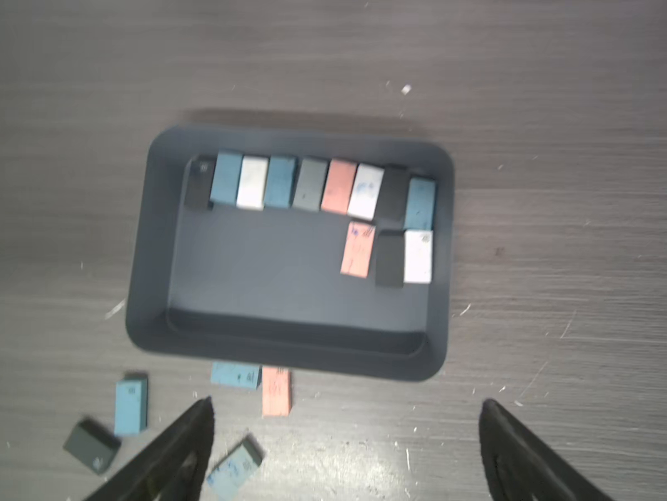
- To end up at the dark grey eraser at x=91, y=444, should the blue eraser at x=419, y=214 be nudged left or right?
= left
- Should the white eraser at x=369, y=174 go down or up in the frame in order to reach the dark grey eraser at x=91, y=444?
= down
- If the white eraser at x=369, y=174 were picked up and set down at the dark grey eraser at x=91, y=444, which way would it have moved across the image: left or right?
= left
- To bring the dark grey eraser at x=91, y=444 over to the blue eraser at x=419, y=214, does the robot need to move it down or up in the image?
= up
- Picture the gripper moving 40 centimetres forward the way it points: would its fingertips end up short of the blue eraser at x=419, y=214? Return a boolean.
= False
